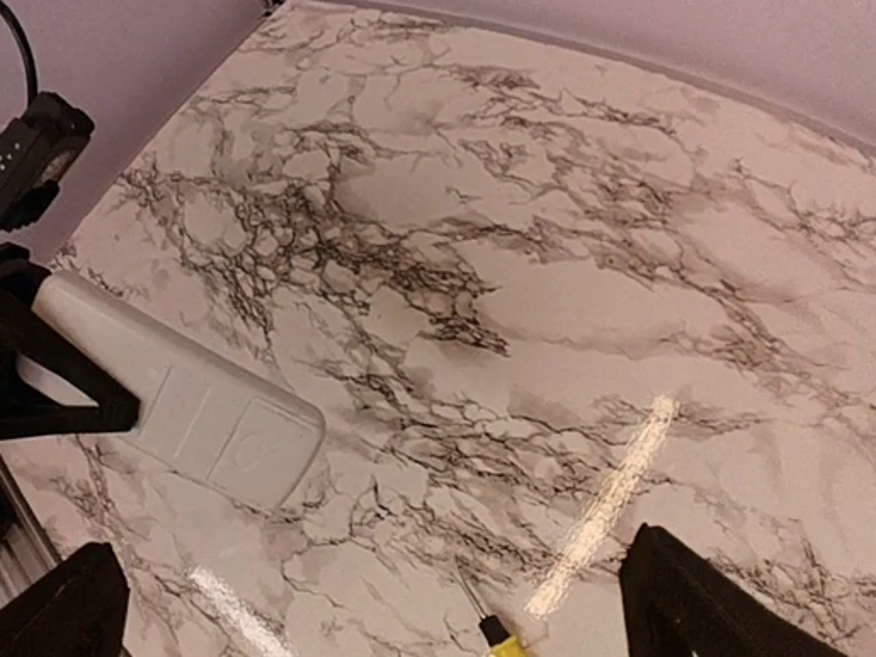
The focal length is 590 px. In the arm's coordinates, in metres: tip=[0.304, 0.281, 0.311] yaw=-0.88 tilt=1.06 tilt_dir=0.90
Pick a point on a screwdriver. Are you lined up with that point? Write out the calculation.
Screwdriver: pixel (502, 642)
Going straight down, the gripper lands at: (527, 593)
Error right in the image ~ -0.016 m
Error up in the image ~ -0.031 m
Image right, in the arm's axes = (cos(yaw), sin(yaw)) = (cos(-0.88), sin(-0.88)) = (0.637, -0.771)
Image up, in the arm's axes = (-sin(yaw), cos(yaw)) = (0.771, 0.637)
Move = error right * image right + error up * image up = -0.016 * (0.637, -0.771) + (-0.031) * (0.771, 0.637) = (-0.034, -0.007) m
New position = tip + move = (0.304, 0.281) + (-0.034, -0.007) = (0.270, 0.274) m
Length of the move = sqrt((-0.034)**2 + (-0.007)**2) = 0.035 m
Lined up (within 0.02 m)? 0.035 >= 0.02, so no
